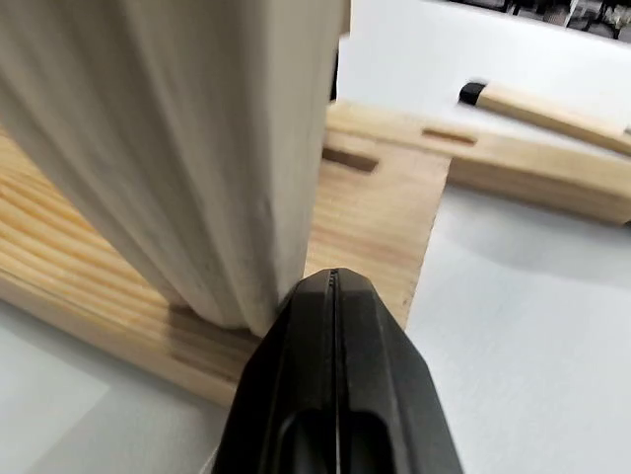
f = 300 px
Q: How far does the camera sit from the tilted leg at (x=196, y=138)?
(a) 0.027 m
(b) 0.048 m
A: b
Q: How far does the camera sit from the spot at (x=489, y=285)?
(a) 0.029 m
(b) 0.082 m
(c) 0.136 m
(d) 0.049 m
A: c
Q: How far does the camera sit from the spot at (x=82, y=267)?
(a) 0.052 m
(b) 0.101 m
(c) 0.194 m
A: b
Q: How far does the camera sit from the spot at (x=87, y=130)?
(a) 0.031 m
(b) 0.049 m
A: b
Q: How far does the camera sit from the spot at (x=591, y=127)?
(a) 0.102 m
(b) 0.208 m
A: b
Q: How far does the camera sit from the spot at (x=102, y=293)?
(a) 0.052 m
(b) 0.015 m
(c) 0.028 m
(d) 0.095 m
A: d
